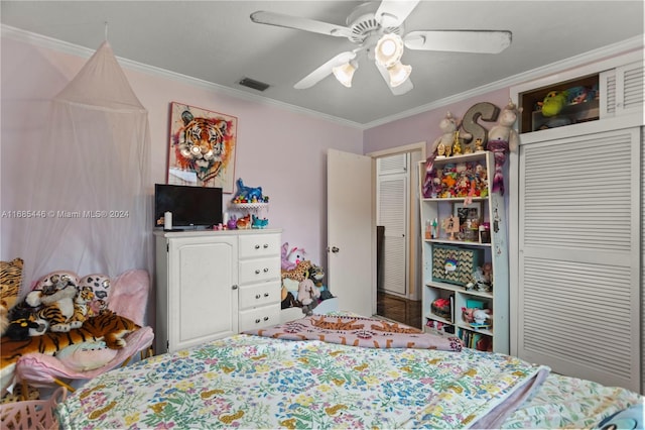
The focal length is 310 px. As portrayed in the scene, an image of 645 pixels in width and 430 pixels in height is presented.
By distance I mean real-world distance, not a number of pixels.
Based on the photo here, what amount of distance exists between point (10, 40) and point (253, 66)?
1.57 m

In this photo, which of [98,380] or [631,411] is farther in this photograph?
[98,380]

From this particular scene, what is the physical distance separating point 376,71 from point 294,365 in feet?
7.57

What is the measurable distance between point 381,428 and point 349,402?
0.16 metres

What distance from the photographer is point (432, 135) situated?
11.3 ft

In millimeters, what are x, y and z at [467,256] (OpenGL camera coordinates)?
(1356, -392, -2928)

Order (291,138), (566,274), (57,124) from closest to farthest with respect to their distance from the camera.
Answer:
(57,124)
(566,274)
(291,138)

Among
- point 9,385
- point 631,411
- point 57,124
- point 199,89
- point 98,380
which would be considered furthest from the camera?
point 199,89

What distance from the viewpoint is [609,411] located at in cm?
107

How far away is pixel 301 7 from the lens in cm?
183

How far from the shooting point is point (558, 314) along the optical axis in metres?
2.46

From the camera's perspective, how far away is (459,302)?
2.92 meters

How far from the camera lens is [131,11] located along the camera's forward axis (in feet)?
6.16

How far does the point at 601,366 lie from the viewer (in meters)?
2.25

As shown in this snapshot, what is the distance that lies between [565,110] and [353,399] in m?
2.82

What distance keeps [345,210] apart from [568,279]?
7.32 ft

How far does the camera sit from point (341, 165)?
380cm

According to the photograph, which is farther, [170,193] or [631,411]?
[170,193]

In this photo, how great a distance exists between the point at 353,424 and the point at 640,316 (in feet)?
7.56

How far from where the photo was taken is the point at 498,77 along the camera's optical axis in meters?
2.76

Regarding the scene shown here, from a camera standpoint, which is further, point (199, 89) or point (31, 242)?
point (199, 89)

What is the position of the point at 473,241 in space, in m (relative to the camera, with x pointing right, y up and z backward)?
(1.38, -0.25, -2.87)

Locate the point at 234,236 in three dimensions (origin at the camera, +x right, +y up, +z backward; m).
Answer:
(-0.74, -0.18, -2.64)
